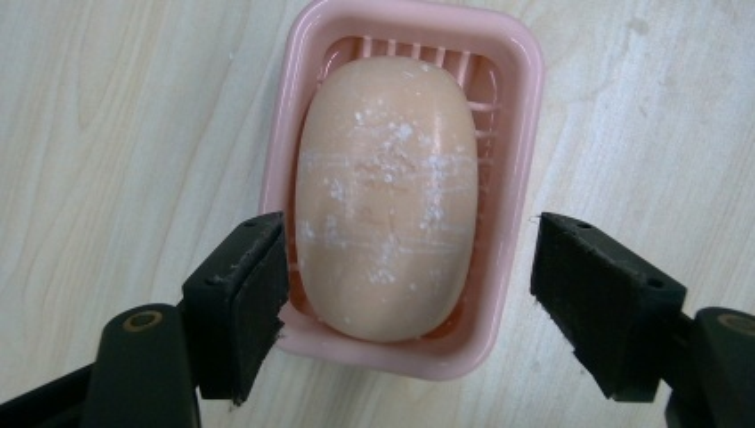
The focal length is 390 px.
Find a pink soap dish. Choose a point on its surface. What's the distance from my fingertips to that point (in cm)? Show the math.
Where the fingertips would meet: pixel (412, 236), depth ~ 11.2 cm
Pink soap dish: pixel (472, 40), depth ~ 12.7 cm
Forward = object depth - fingertip depth = 12.7 - 11.2 = 1.5 cm
Right of the fingertips ~ 2.1 cm
Down from the fingertips ~ -6.4 cm
Total distance = sqrt(forward**2 + right**2 + down**2) = sqrt(1.5**2 + 2.1**2 + (-6.4)**2) = 6.9 cm
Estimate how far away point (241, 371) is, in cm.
6.9
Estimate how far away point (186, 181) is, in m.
0.16
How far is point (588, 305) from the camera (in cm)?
7.8
